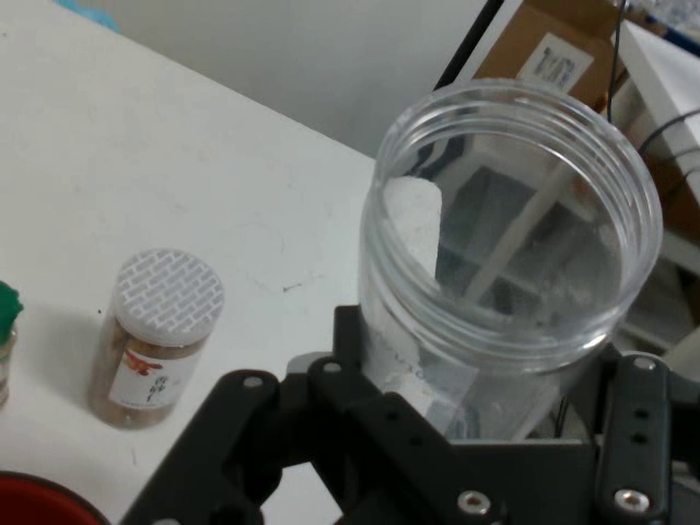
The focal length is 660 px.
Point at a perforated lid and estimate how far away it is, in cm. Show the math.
Pixel: (168, 295)
Endpoints: (115, 284), (219, 310)
Size in pixels = √((219 − 115)² + (310 − 284)²) = 107 px
Real size ≈ 6.1 cm
Distance = focal length × real size ÷ size in pixels = 660 × 6.1 ÷ 107 = 37.6 cm
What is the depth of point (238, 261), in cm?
59.8
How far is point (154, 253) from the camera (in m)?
0.410
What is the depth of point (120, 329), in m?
0.388
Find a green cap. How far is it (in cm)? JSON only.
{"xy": [11, 306], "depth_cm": 36.8}
